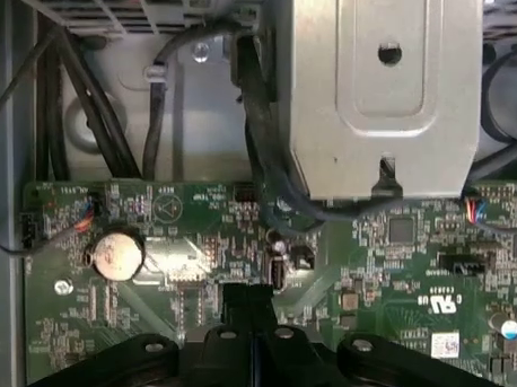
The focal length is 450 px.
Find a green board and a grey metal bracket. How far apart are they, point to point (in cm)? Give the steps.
Green board: at (383, 279), depth ≈ 19.7 cm
Grey metal bracket: at (383, 62), depth ≈ 10.9 cm
Difference across the image ≈ 8.9 cm
Depth difference = 19.7 − 10.9 = 8.8 cm
Total distance = √(difference across the image² + depth difference²) = √(8.9² + 8.8²) = 12.5 cm
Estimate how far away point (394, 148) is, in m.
0.110
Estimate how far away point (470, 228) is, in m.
0.199
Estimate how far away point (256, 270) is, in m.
0.193
